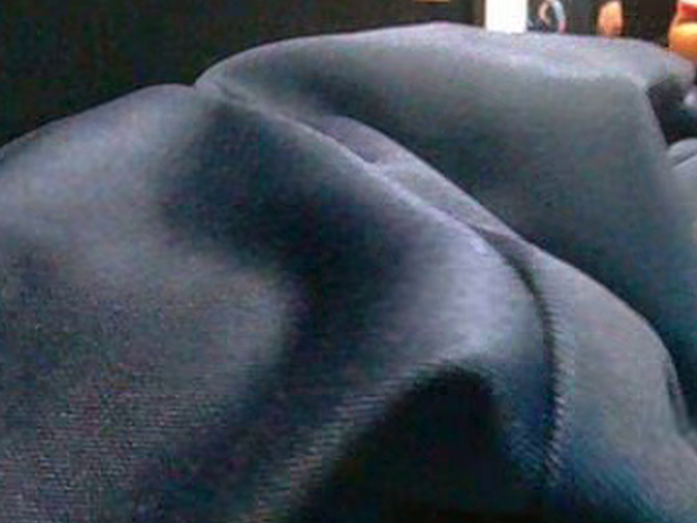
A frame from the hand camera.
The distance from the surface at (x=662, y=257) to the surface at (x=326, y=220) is 4.3 centimetres.
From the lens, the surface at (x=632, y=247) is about 9.7 centimetres away.
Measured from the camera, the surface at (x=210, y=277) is 8.8 centimetres away.
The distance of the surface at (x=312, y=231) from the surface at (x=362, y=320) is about 1.5 centimetres.
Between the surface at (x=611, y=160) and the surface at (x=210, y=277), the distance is 5.2 centimetres.
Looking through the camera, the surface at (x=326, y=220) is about 8.4 centimetres away.
